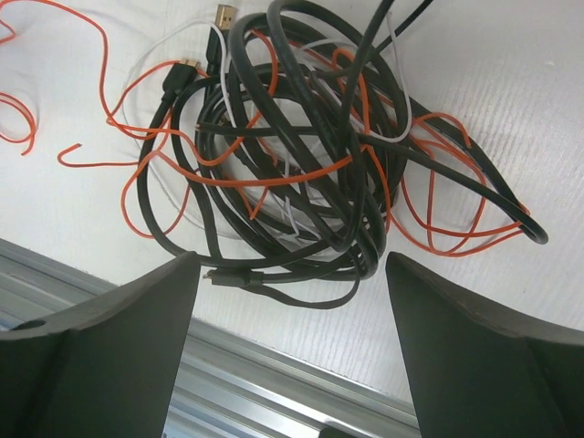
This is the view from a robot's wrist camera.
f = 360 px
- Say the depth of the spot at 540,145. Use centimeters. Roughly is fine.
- ~18 centimeters
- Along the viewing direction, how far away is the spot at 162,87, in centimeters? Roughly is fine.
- ~22 centimeters
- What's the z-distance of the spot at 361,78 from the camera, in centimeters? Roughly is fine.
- ~18 centimeters
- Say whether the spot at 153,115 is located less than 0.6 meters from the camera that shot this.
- Yep
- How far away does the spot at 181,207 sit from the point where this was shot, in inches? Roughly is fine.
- ~10 inches
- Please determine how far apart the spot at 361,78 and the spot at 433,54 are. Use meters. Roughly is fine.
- ~0.04 meters
